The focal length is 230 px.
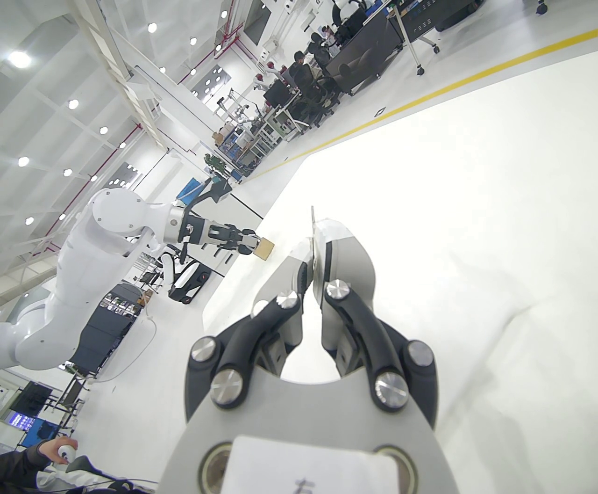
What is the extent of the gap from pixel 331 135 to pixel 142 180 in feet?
16.387

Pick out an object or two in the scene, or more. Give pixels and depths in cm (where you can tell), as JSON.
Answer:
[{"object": "thin silver key", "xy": [313, 218]}, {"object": "small brass padlock", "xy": [265, 248], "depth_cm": 52.4}]

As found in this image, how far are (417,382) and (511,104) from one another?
0.332 m

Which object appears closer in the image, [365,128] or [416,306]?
[416,306]

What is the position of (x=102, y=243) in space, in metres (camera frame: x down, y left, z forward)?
(0.011, 0.338, 0.347)

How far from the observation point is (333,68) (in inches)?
147.55

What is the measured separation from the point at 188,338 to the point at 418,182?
280.0 cm

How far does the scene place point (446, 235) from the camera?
0.215 metres

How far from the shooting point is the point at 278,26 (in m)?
4.991

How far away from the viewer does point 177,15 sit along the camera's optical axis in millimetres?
3724

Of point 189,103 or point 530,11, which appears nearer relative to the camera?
point 530,11

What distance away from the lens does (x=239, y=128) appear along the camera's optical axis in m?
5.339

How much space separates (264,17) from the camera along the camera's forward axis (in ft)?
16.997

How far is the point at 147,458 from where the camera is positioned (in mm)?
1553

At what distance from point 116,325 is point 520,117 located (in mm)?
5064

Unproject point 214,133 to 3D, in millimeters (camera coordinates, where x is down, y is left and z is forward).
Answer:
(-2312, 2040, 4861)

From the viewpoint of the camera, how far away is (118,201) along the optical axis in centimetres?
34.7

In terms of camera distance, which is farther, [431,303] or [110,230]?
[110,230]
